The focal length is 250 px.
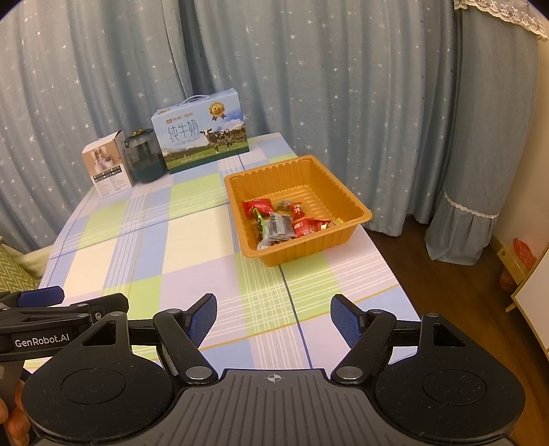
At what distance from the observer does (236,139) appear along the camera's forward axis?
0.767 meters

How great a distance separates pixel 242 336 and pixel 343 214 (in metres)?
0.282

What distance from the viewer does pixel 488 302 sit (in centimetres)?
102.7

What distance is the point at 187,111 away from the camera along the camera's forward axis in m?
0.673

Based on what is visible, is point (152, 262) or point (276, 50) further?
point (276, 50)

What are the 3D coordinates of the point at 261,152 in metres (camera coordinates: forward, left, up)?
(0.788, 0.037, 0.270)

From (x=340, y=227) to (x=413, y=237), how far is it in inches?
51.48

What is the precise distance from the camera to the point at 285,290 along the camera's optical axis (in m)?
0.396

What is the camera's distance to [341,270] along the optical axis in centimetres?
40.7

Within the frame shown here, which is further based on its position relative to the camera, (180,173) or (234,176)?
(180,173)

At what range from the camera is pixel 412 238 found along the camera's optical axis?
143.5cm

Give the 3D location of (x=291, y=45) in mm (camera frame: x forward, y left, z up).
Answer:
(761, -66, 712)

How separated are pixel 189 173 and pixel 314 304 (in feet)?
1.932

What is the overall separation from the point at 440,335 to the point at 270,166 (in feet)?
1.785

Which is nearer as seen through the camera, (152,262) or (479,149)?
(152,262)

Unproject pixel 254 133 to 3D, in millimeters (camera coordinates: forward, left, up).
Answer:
(967, 75, 413)

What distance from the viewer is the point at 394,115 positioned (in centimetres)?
100.1

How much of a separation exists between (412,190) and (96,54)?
5.580ft

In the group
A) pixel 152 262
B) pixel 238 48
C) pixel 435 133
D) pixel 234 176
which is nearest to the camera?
pixel 152 262

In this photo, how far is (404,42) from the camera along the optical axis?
76.0 centimetres

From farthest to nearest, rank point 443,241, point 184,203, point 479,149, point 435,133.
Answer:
point 443,241
point 435,133
point 479,149
point 184,203

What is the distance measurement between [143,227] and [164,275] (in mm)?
192

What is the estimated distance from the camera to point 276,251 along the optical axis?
371 millimetres
